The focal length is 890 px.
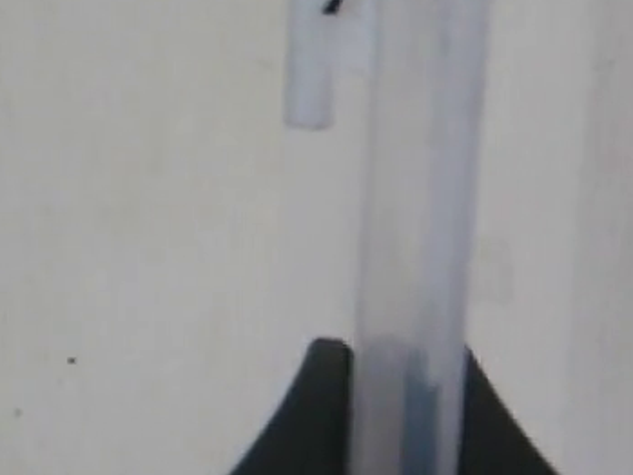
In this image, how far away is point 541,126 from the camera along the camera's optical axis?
25.9 cm

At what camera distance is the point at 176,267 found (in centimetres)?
22.3

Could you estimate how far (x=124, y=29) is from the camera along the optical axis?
20.6 cm

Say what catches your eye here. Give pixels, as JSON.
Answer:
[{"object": "drawer", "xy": [428, 133]}]

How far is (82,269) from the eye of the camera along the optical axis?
21.8cm

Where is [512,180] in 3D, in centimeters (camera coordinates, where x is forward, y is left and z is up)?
(26.0, -5.8, 1.7)

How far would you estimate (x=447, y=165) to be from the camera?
10.08 inches

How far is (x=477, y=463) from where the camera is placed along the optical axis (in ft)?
0.282

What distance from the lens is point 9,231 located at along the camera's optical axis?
213 mm

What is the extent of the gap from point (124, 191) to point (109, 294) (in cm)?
2.5

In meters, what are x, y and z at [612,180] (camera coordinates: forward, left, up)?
(0.264, -0.090, 0.017)

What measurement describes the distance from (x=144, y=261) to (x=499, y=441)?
0.470 ft

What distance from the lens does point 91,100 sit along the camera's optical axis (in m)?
0.209
